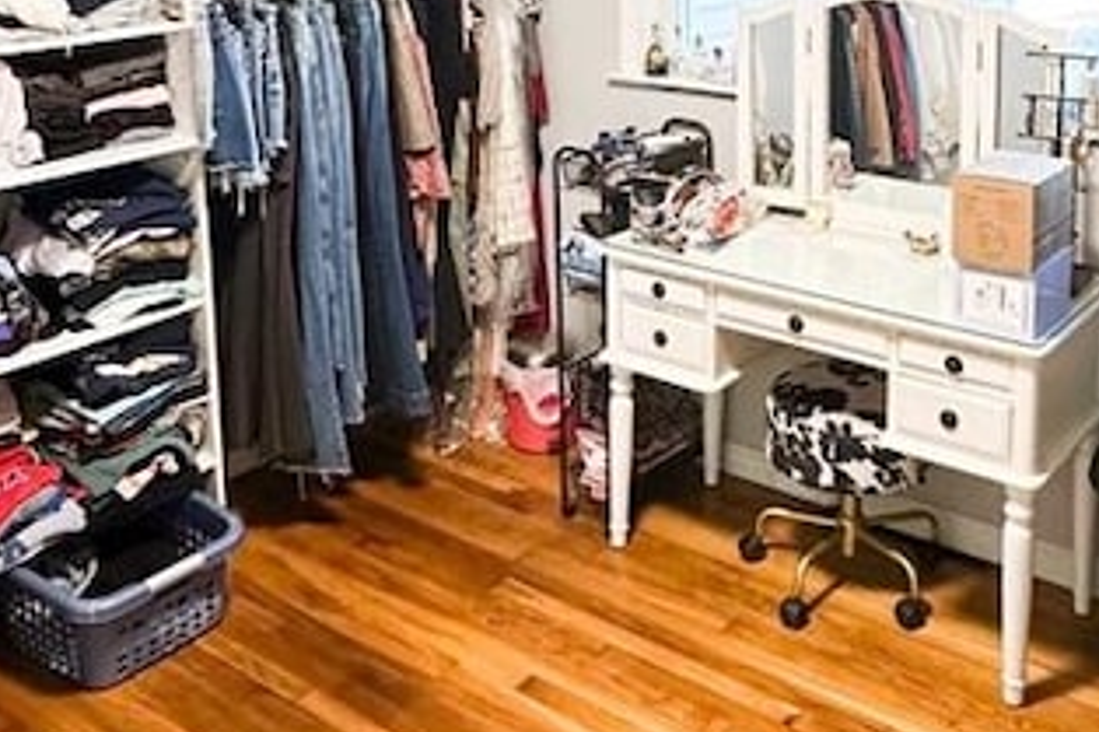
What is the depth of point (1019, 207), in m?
2.875
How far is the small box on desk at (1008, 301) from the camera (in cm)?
288.9
